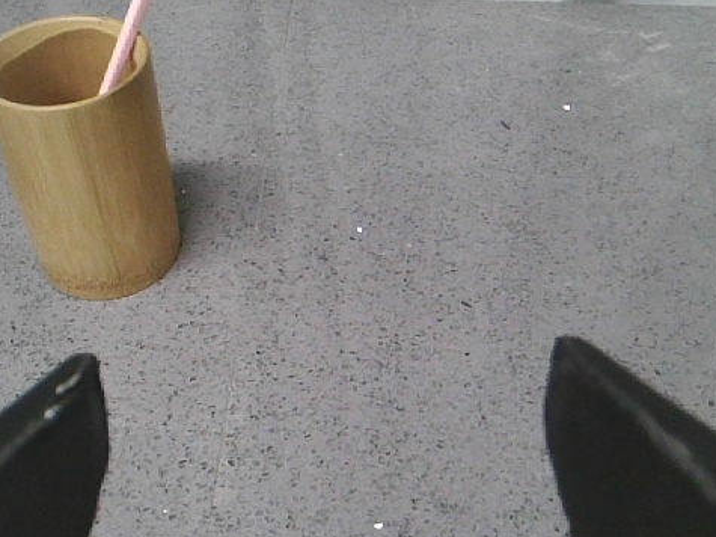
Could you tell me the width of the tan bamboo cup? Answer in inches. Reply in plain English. A gripper closing on the tan bamboo cup needs an opening of about 3.0 in.
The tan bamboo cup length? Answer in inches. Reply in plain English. A ruler laid along the tan bamboo cup would read about 5.8 in.
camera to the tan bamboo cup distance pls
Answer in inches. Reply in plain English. The tan bamboo cup is at a depth of 13.2 in.
